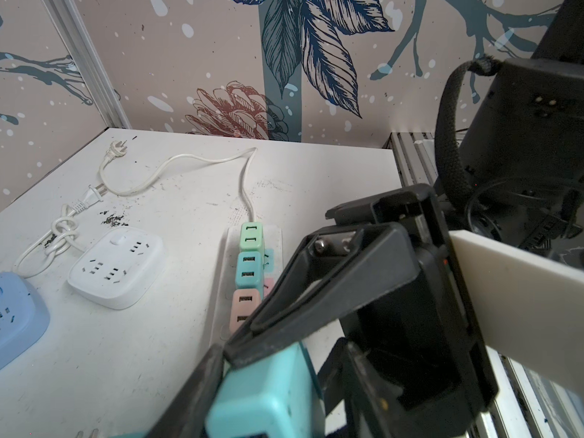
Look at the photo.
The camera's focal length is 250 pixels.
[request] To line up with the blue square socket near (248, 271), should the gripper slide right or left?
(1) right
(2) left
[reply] (2) left
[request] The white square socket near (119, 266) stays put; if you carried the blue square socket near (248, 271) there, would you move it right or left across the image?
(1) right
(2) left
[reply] (2) left
